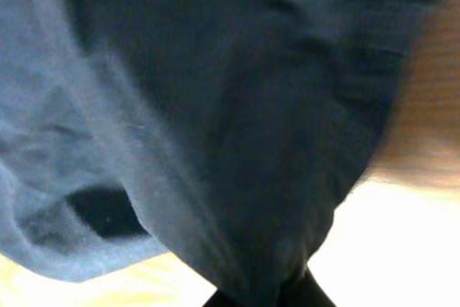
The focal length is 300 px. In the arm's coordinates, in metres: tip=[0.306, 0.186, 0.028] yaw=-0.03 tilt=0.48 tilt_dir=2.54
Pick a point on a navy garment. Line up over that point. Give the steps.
Navy garment: at (185, 94)
Where the gripper would land: (304, 205)
Offset right in the image ≈ -0.049 m
Offset up in the image ≈ 0.047 m
Image right, in the arm's axes = (cos(yaw), sin(yaw)) = (cos(-0.03), sin(-0.03)) = (1.000, -0.030)
Image up, in the arm's axes = (-sin(yaw), cos(yaw)) = (0.030, 1.000)
Move = offset right × image right + offset up × image up = -0.049 × (1.000, -0.030) + 0.047 × (0.030, 1.000) = (-0.048, 0.048) m
New position = tip + move = (0.306, 0.186) + (-0.048, 0.048) = (0.258, 0.234) m
Length of the move = √((-0.048)² + 0.048²) = 0.068 m
Lined up before the move (within 0.02 m)? 0.068 ≥ 0.02, so no
